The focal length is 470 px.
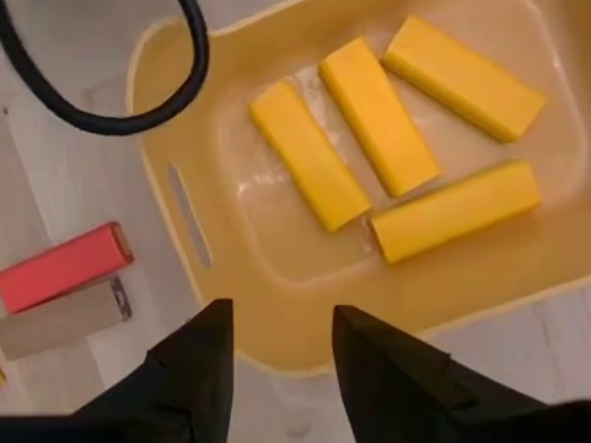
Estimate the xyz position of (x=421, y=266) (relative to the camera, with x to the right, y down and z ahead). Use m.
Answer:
(0.059, 0.022, 0.233)

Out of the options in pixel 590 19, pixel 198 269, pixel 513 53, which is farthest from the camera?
pixel 513 53

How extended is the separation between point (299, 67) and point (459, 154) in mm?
90

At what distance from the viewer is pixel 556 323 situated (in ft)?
0.825

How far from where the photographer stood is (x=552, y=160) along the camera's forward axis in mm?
242

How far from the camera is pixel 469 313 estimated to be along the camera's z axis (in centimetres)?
17.2

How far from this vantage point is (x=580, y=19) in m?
0.225

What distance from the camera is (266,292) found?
9.33 inches

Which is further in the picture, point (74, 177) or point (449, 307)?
point (74, 177)

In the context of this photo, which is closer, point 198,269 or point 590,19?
point 198,269

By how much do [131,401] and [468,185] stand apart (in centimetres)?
20.8

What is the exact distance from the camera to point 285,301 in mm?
239

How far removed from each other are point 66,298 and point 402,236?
181mm

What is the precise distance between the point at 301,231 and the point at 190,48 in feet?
0.345

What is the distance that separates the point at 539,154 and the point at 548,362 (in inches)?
4.12

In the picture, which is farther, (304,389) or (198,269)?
(304,389)

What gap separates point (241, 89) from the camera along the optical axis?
242 millimetres

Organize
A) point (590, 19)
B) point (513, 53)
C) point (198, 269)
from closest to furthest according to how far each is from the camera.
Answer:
point (198, 269)
point (590, 19)
point (513, 53)

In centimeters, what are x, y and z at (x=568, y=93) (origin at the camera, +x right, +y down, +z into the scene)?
(12.7, -6.0, 24.0)

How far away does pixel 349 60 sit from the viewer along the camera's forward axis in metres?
0.231

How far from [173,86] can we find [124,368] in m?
0.160

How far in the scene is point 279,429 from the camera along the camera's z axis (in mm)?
256

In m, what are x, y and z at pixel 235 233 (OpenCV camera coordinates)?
(-0.031, 0.006, 0.240)
